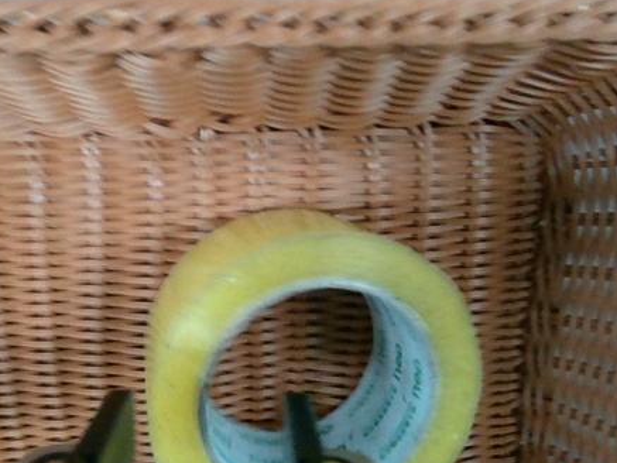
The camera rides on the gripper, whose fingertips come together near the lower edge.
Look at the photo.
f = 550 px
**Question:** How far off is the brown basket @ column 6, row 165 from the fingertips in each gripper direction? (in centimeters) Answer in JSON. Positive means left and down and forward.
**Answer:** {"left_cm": 8.3, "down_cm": -8.5, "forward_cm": 5.9}

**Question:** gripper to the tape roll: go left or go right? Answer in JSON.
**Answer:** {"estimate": "right"}

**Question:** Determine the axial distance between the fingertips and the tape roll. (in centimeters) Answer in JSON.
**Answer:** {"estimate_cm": 2.8}

